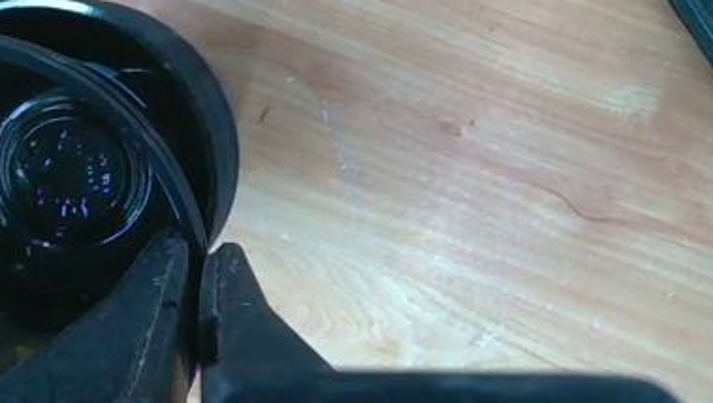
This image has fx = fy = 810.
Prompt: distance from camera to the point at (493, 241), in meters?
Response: ~0.325 m

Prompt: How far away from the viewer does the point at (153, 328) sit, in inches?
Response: ~3.8 in

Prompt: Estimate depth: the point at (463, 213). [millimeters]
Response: ~323 mm

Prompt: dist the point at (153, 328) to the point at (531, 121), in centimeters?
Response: ~24.2 cm

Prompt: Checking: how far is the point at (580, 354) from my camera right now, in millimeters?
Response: ~333 mm

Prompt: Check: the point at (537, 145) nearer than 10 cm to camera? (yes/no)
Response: no

